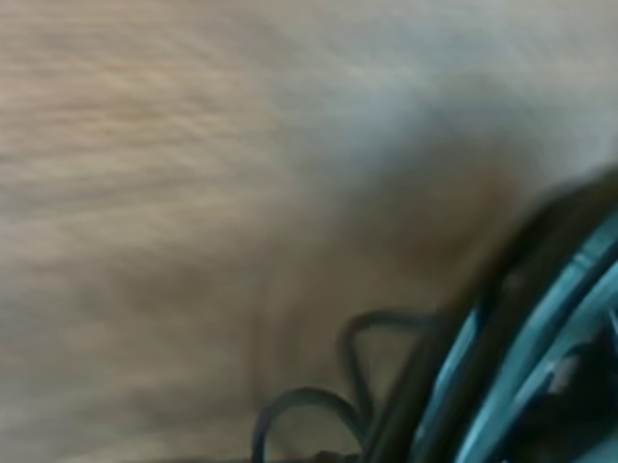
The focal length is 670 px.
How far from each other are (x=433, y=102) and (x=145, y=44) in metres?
0.086

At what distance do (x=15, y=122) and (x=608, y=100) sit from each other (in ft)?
0.633

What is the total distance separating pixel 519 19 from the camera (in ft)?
0.707

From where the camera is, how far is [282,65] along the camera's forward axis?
184mm

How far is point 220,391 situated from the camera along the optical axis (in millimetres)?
189

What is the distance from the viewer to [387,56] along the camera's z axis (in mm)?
197

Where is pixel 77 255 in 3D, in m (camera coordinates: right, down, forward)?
(-0.056, 0.006, 0.169)

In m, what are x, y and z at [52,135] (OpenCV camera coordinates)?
(-0.060, -0.022, 0.164)

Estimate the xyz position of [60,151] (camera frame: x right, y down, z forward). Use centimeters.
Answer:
(-5.8, -1.9, 16.5)

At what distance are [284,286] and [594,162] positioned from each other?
0.126 meters

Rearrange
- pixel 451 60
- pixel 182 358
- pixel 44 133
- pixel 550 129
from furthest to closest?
pixel 550 129
pixel 451 60
pixel 182 358
pixel 44 133

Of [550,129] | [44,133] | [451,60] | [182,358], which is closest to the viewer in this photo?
[44,133]

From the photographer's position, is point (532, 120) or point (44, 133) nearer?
point (44, 133)

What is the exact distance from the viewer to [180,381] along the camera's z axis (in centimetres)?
18.4

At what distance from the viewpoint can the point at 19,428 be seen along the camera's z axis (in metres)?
0.169

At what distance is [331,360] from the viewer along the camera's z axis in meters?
0.202

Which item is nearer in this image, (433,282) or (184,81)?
(184,81)

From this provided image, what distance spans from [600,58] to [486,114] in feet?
0.181

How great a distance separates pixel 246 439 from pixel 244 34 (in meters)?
0.113

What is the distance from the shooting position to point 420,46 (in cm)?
20.1

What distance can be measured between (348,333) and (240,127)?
69 mm

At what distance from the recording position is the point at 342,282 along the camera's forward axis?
0.657ft
